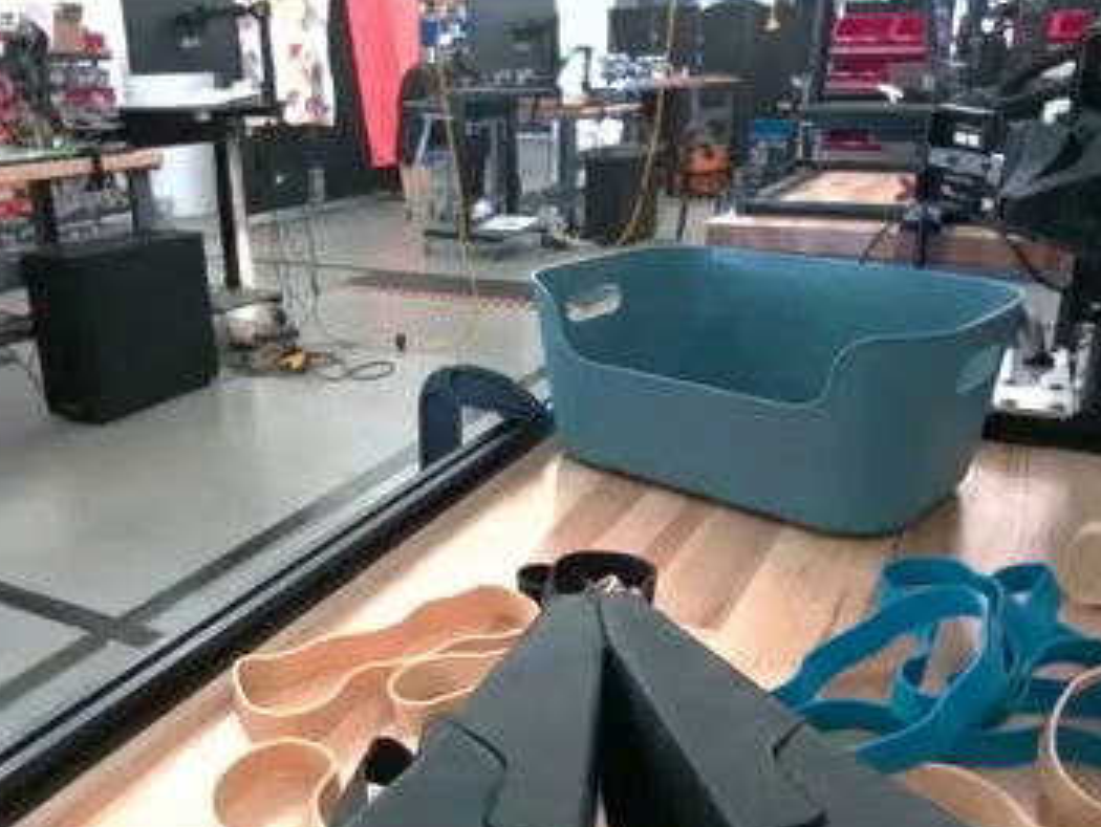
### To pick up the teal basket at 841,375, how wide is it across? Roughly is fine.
Approx. 254 millimetres.

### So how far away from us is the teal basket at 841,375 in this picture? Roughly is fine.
Approx. 549 millimetres.

